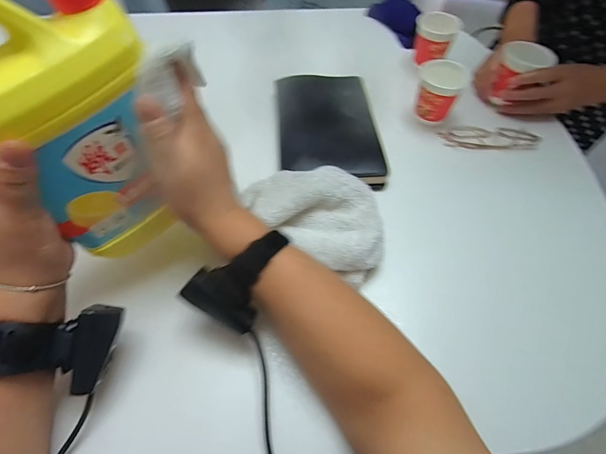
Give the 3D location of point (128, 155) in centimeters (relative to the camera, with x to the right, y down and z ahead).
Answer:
(-14.2, -5.8, 26.8)

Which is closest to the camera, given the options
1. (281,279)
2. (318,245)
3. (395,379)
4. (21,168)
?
(21,168)

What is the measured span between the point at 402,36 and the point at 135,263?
0.631 m

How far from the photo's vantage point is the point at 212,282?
0.933ft

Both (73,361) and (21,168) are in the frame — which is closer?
(21,168)

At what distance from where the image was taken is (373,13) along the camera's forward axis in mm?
711

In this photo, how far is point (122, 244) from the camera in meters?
0.317

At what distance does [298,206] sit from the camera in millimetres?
360

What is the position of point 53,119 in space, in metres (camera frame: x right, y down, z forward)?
(-0.165, -0.071, 0.219)

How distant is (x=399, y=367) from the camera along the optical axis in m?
0.254

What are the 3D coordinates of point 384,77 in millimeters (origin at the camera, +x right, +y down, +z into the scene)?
(166, -304, 664)

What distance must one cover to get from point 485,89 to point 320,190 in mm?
376

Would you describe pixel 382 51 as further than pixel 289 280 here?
Yes

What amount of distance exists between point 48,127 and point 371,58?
2.021 feet

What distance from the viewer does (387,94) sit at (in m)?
0.672

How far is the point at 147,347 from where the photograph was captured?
1.095ft

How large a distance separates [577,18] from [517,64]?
0.383 meters

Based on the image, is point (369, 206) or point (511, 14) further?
point (511, 14)

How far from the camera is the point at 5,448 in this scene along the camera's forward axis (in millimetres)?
240

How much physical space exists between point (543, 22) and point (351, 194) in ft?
2.689

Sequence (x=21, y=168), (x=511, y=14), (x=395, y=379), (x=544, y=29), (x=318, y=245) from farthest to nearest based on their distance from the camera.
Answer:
(x=544, y=29), (x=511, y=14), (x=318, y=245), (x=395, y=379), (x=21, y=168)

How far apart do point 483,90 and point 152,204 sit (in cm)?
53.2

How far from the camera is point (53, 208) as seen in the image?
25.1 cm
